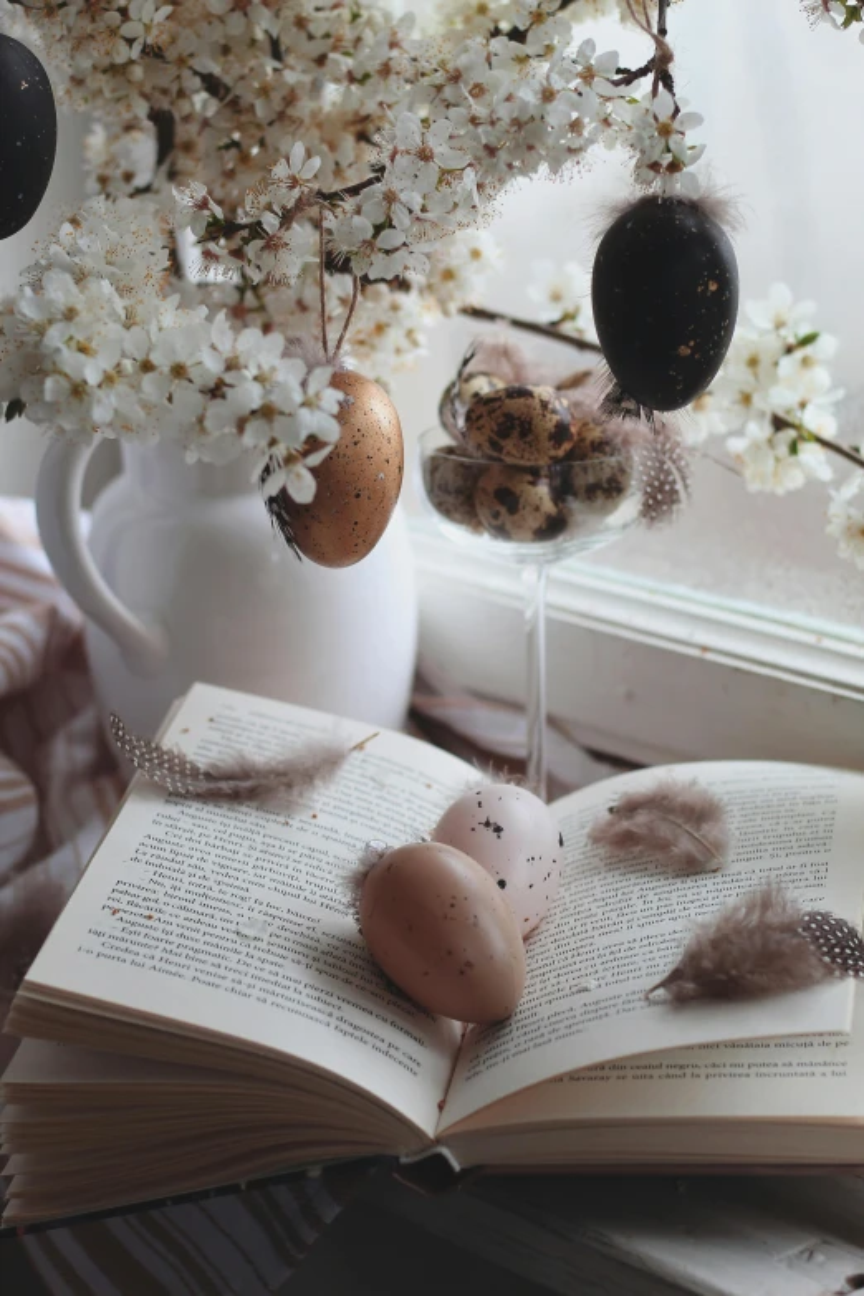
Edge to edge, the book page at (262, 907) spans 12.1 cm.
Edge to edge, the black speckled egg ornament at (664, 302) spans 3.8 cm.
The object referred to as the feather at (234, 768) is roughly 8.2 cm long.
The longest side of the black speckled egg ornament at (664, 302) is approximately 5.5 cm.
